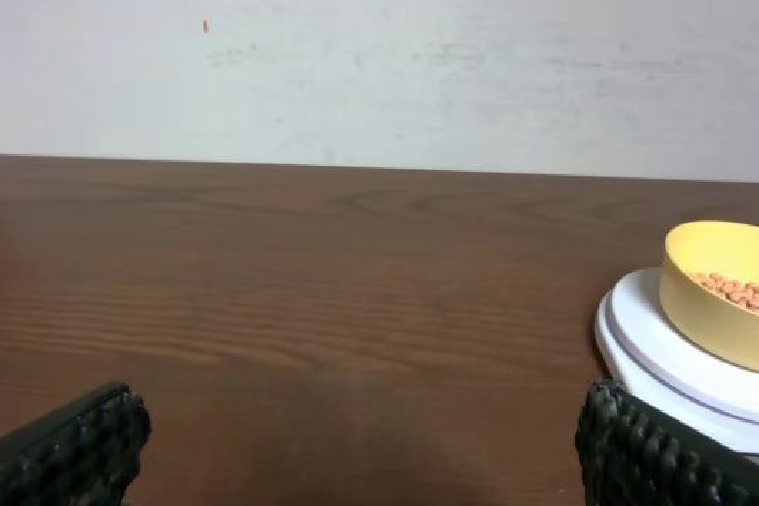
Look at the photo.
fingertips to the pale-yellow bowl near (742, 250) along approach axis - 8.8 inches
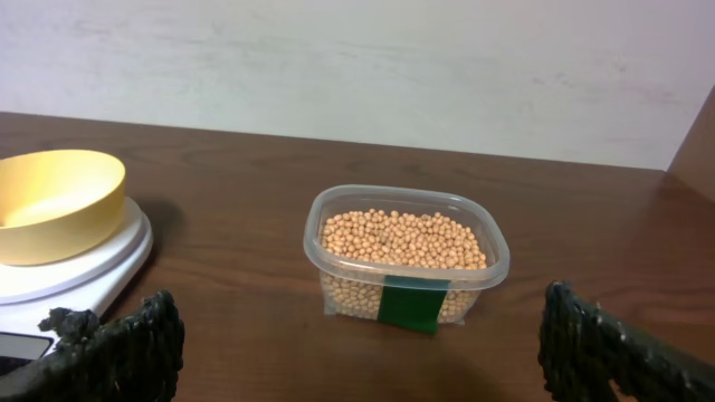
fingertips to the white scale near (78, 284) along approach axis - 5.8 inches
